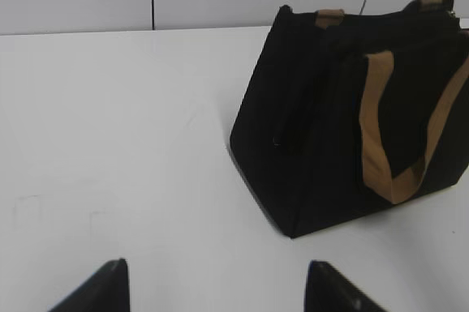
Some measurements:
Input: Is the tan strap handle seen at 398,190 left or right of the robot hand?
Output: Right.
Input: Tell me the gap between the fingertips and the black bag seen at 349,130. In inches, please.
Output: 9.5 in.
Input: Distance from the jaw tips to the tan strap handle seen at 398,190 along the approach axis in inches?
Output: 9.9 in.
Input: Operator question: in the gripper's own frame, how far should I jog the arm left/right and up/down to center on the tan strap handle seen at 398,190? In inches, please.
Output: Right by 6.8 in, down by 2.6 in.
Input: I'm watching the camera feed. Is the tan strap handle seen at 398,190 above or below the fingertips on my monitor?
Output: Above.
